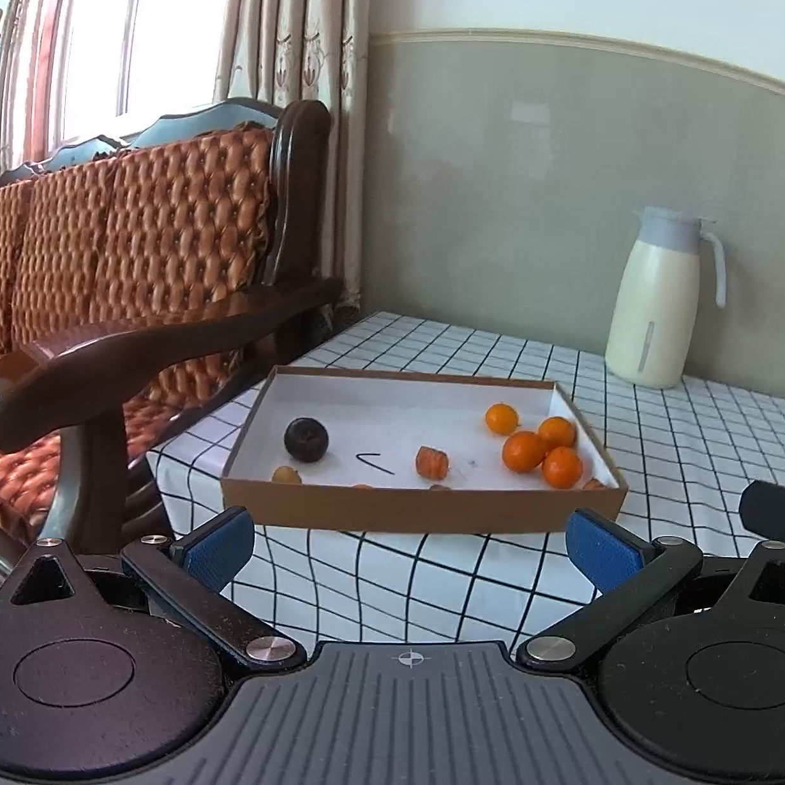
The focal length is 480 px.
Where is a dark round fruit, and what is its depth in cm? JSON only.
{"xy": [304, 440], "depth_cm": 43.8}
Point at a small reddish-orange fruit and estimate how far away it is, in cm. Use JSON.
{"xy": [432, 462], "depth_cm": 42.9}
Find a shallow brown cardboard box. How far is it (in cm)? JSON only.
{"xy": [411, 512], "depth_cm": 36.6}
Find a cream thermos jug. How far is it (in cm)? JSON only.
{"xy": [657, 312], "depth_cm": 63.3}
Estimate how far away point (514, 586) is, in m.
0.339
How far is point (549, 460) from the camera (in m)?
0.434
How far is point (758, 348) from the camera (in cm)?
69.9
